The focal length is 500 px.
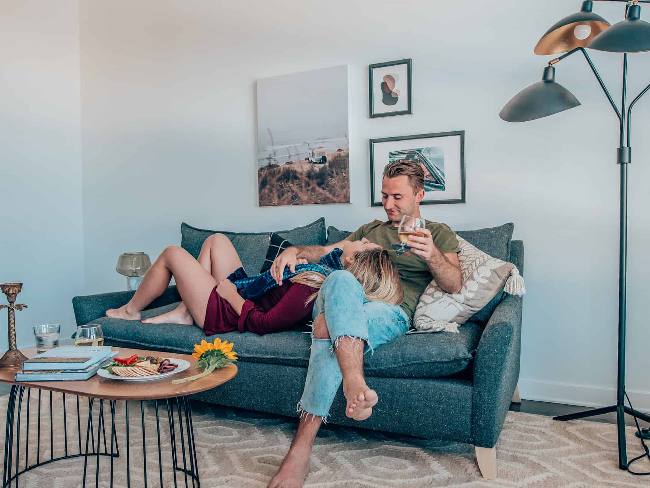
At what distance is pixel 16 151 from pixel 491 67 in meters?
3.13

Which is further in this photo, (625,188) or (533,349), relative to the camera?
(533,349)

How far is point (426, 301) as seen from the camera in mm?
2056

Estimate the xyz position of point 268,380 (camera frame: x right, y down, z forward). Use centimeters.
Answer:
(-23, 55, 201)

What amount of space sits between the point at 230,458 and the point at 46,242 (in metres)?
2.62

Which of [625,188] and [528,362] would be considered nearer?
[625,188]

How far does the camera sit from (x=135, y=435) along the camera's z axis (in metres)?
2.04

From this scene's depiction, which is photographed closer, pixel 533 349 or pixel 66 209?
pixel 533 349

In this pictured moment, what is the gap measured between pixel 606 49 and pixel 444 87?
1.10 meters

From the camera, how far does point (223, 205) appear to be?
3.33m

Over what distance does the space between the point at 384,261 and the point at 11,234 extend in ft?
9.08

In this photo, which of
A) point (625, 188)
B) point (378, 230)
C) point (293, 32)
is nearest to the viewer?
point (625, 188)

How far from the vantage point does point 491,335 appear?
1.63 meters

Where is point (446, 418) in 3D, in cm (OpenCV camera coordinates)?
(41, 60, 171)

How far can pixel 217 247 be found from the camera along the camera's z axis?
254 centimetres

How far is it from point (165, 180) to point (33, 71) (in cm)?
124

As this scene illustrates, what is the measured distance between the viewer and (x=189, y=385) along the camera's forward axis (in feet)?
4.46

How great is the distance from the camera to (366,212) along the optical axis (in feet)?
9.56

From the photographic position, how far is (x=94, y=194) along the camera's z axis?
12.6ft

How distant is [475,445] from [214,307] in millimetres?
1187

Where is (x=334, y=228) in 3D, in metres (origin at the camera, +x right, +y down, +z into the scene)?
(0.05, -0.08, 2.72)

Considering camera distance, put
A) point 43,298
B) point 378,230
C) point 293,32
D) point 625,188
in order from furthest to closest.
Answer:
point 43,298
point 293,32
point 378,230
point 625,188

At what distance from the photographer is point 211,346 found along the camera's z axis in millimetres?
1543
